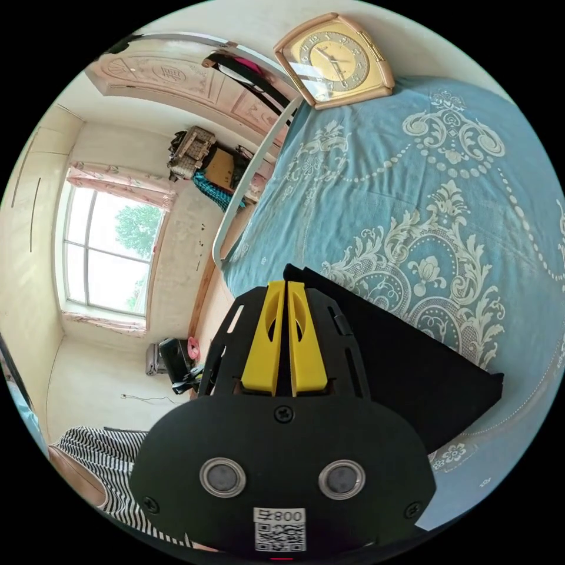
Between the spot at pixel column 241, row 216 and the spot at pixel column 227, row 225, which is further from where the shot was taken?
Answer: The spot at pixel column 241, row 216
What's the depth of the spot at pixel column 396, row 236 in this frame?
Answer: ~22.1cm
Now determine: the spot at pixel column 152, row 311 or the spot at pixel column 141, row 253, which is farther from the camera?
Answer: The spot at pixel column 152, row 311
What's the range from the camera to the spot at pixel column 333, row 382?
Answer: ~6.0cm
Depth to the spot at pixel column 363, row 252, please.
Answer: ~26.4cm
